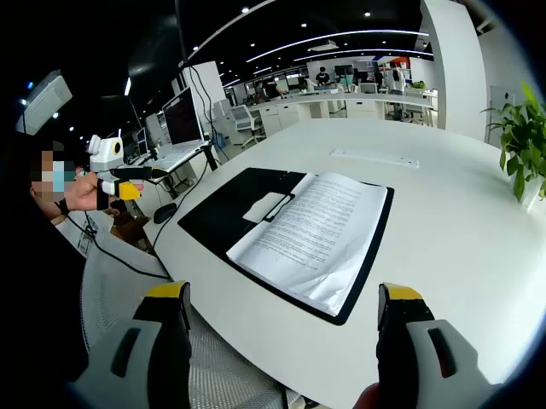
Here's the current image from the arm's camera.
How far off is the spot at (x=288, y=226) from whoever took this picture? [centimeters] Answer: 32.6
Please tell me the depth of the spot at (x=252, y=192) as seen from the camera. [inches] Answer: 19.2
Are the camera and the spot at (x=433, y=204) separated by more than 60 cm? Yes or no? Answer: No
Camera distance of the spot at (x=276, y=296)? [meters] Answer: 0.235
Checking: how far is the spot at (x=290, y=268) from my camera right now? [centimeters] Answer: 25.5
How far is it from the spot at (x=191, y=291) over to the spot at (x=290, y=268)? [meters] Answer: 0.183
